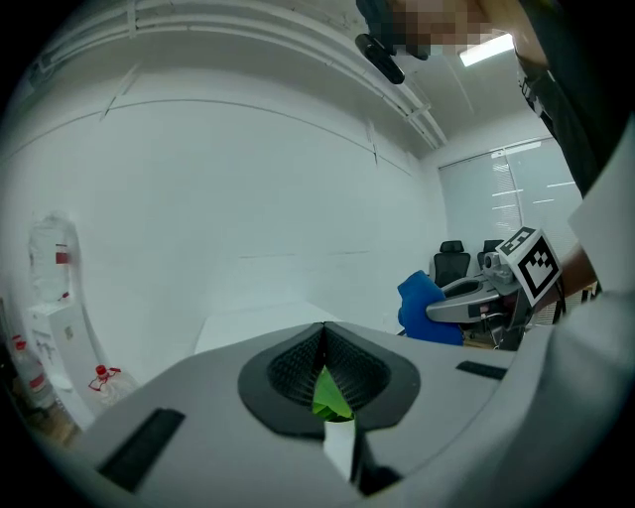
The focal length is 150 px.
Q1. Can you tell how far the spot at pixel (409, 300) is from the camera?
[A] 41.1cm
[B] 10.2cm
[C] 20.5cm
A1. [C] 20.5cm

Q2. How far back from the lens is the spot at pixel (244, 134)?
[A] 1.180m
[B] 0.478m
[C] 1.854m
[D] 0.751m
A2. [D] 0.751m

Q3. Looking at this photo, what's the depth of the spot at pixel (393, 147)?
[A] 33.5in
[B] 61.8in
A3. [B] 61.8in

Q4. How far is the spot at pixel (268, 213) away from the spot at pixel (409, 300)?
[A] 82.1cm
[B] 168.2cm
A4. [A] 82.1cm

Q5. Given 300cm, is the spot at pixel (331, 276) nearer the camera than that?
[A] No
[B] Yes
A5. [B] Yes

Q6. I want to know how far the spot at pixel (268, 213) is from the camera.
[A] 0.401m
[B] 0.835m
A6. [B] 0.835m

